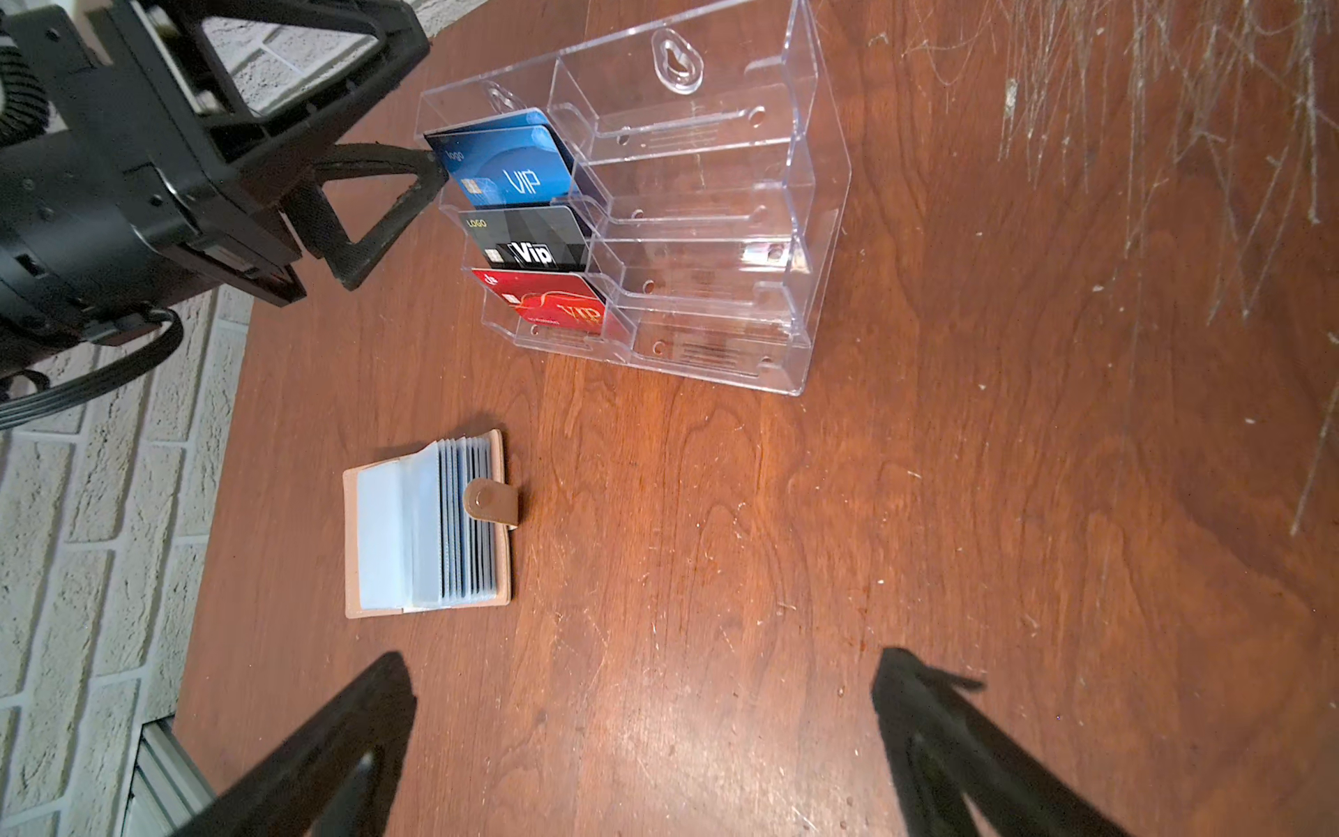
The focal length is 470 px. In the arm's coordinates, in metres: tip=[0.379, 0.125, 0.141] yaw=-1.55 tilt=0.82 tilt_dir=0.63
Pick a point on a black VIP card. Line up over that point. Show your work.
Black VIP card: at (527, 239)
Going straight down, the gripper lands at: (806, 585)
Error right in the picture ≈ -0.115 m
Error up in the picture ≈ 0.156 m
Picture right, in the arm's axes = (cos(yaw), sin(yaw)) = (cos(-1.55), sin(-1.55)) = (0.021, -1.000)
Picture up, in the arm's axes = (-sin(yaw), cos(yaw)) = (1.000, 0.021)
Move = error right * picture right + error up * picture up = -0.115 * (0.021, -1.000) + 0.156 * (1.000, 0.021) = (0.154, 0.118) m
New position = tip + move = (0.379, 0.125) + (0.154, 0.118) = (0.533, 0.243) m
Length of the move = sqrt(0.154^2 + 0.118^2) = 0.194 m
Lined up before moving (within 0.02 m)? 0.194 >= 0.02, so no
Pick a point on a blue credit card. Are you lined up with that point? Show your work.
Blue credit card: at (504, 164)
Going straight down, the gripper lands at: (806, 585)
Error right in the picture ≈ -0.104 m
Error up in the picture ≈ 0.176 m
Picture right, in the arm's axes = (cos(yaw), sin(yaw)) = (cos(-1.55), sin(-1.55)) = (0.021, -1.000)
Picture up, in the arm's axes = (-sin(yaw), cos(yaw)) = (1.000, 0.021)
Move = error right * picture right + error up * picture up = -0.104 * (0.021, -1.000) + 0.176 * (1.000, 0.021) = (0.174, 0.108) m
New position = tip + move = (0.379, 0.125) + (0.174, 0.108) = (0.553, 0.233) m
Length of the move = sqrt(0.174^2 + 0.108^2) = 0.205 m
Lined up (within 0.02 m)? 0.205 >= 0.02, so no
